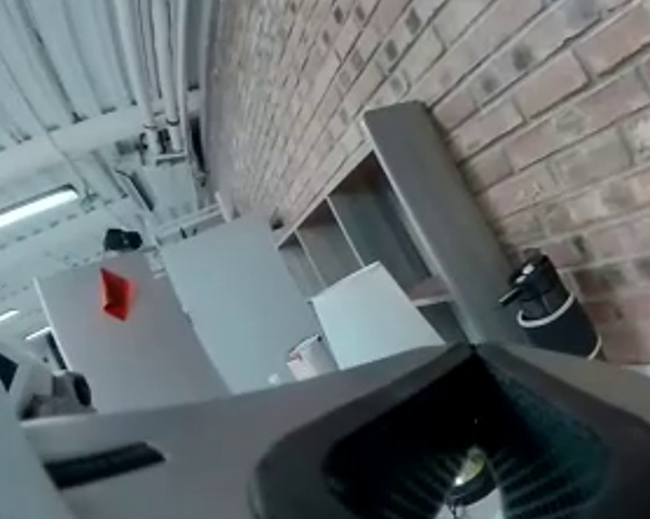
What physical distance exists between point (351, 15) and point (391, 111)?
290mm

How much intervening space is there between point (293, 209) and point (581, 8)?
1372mm

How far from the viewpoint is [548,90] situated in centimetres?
35.2

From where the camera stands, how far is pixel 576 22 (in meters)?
0.273

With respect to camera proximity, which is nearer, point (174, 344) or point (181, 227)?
point (174, 344)

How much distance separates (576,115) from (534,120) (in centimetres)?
6.6

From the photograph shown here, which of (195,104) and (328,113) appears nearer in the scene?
(328,113)

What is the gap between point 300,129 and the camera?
1.135 m

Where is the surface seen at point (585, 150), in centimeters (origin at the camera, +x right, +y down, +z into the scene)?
(32.1, -12.8, 34.8)

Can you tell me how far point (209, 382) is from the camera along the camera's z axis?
159.3 centimetres

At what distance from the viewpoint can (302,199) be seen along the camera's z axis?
140.0 centimetres

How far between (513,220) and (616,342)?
0.268 meters

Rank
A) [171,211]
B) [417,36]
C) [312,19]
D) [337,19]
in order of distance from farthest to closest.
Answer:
[171,211] > [312,19] > [337,19] > [417,36]

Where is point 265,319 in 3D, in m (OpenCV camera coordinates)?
(-0.263, 0.261, 1.685)

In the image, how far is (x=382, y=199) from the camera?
798 millimetres

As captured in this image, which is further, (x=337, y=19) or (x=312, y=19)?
(x=312, y=19)

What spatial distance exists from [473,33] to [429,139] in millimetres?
197

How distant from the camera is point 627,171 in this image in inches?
12.15

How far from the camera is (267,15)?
3.382ft

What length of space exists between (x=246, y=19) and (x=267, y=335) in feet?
4.206

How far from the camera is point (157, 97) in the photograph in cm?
246.2

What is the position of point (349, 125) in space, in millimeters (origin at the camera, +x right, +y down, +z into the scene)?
(47, -325, 848)

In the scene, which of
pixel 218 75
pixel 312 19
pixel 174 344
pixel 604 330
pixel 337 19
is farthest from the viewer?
pixel 218 75
